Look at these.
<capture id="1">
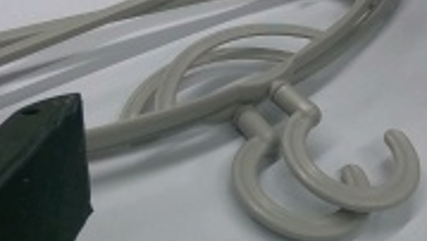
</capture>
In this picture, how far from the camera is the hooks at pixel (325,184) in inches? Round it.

9 inches

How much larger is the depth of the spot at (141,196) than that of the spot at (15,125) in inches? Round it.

6 inches

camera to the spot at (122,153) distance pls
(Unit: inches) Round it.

10 inches

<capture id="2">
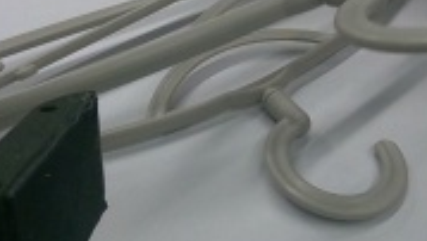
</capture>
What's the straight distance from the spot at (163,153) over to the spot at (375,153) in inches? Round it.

4 inches

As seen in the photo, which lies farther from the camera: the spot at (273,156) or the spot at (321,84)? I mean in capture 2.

the spot at (321,84)

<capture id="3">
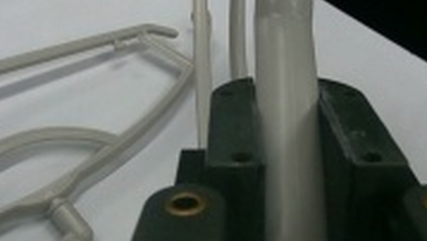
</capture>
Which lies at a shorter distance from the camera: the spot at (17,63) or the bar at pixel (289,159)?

the bar at pixel (289,159)

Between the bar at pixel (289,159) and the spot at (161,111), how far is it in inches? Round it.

11 inches

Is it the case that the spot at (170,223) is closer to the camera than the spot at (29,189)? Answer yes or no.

yes

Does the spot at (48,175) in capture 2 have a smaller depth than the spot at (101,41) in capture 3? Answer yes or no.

yes

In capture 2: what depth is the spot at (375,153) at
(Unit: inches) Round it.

10 inches

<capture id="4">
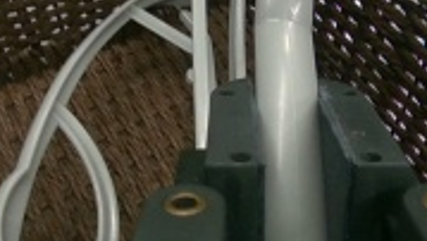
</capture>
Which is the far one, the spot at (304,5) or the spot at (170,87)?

the spot at (170,87)

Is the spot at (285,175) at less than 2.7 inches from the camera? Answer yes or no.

no

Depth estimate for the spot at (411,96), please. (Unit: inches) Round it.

10 inches

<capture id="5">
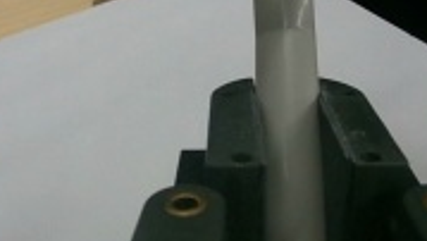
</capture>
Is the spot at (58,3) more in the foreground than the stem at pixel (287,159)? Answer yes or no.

no

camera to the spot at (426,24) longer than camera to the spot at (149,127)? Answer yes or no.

yes

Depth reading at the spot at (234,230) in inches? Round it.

3 inches

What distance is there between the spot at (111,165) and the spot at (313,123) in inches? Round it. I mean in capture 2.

4 inches

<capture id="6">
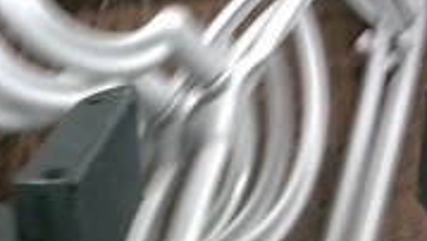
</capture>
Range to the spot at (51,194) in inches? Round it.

3 inches

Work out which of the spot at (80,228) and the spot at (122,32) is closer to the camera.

the spot at (80,228)

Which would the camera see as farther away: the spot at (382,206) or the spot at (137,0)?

the spot at (137,0)

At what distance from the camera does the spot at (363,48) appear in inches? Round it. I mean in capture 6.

11 inches

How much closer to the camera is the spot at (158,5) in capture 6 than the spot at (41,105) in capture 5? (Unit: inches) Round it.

5 inches

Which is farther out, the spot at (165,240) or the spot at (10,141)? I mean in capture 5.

the spot at (10,141)

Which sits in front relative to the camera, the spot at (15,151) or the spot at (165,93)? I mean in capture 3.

the spot at (15,151)

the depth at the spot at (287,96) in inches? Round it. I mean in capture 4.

4 inches

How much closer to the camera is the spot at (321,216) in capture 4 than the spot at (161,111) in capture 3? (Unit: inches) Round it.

11 inches

